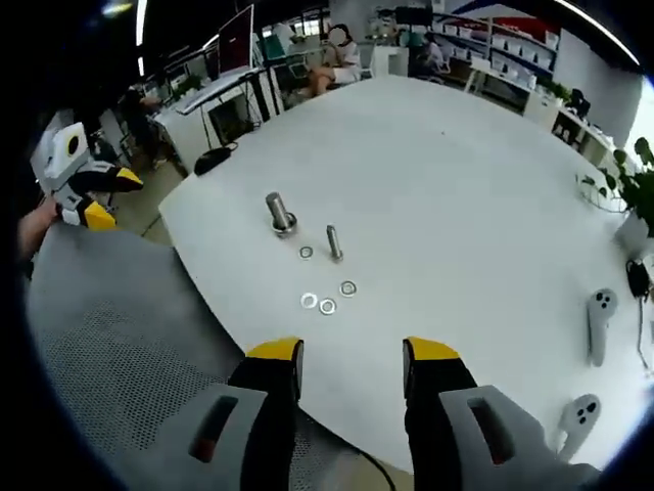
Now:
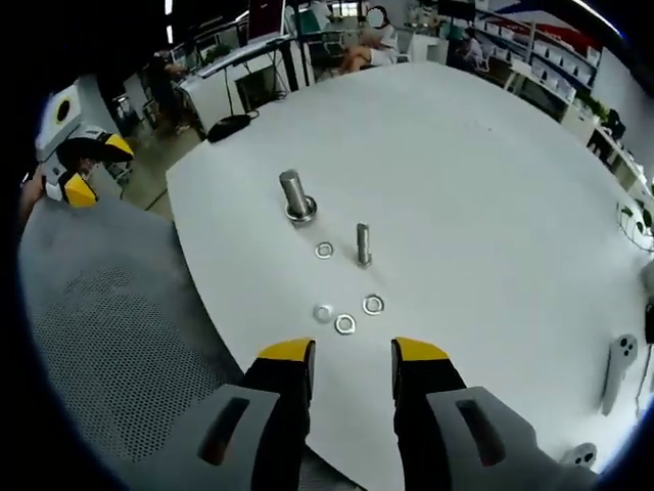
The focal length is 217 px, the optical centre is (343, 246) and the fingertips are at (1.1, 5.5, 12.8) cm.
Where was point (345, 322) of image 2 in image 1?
[327, 305]
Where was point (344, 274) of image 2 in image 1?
[323, 269]
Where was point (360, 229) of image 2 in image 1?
[329, 230]
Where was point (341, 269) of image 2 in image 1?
[320, 265]
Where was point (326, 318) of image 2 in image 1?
[311, 305]
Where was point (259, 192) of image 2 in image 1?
[246, 214]
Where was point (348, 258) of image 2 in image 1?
[325, 256]
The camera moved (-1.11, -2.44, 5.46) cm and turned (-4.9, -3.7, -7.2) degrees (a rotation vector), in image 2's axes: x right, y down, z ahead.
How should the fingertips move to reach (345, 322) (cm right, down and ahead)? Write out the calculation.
In image 1: (327, 305)
Lens distortion: small
Corrected for the turn = (327, 305) rotated by (4.9, 3.7, 7.2) degrees = (335, 284)
Disparity in y = 284 − 322 = -38 px
Pixels from centre = 284 − 246 = 38 px
Depth = (focal length × move down − pixels from centre × move ahead) ÷ disparity = (217 × (-2.44) − 38 × 5.46) ÷ (-38) = (-529.48 − 207.48) ÷ (-38) = -736.96 ÷ (-38) = 19.4 cm
Right of the camera ≈ 0.2 cm
Down from the camera ≈ 7.1 cm
From the fingertips = (right, down, depth) − fingertips = (0.2, 7.1, 19.4) − (1.1, 5.5, 12.8) = (-0.9, 1.6, 6.6) cm
Would closing now pinch that exact spot? no
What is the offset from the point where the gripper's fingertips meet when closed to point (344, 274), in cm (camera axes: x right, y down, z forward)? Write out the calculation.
In image 1: (323, 269)
Lens distortion: small
Corrected for the turn = (323, 269) rotated by (4.9, 3.7, 7.2) degrees = (336, 249)
Disparity in y = 249 − 274 = -25 px
Pixels from centre = 249 − 246 = 3 px
Depth = (focal length × move down − pixels from centre × move ahead) ÷ disparity = (217 × (-2.44) − 3 × 5.46) ÷ (-25) = (-529.48 − 16.38) ÷ (-25) = -545.86 ÷ (-25) = 21.8 cm
Right of the camera = (x − centre x) × depth ÷ focal length = (344 − 343) × 21.8 ÷ 217 = 0.1 cm
Down from the camera = (y − centre y) × depth ÷ focal length = (274 − 246) × 21.8 ÷ 217 = 2.8 cm
From the fingertips = (right, down, depth) − fingertips = (0.1, 2.8, 21.8) − (1.1, 5.5, 12.8) = (-1.0, -2.7, 9.0) cm
Would closing now pinch that exact spot? no
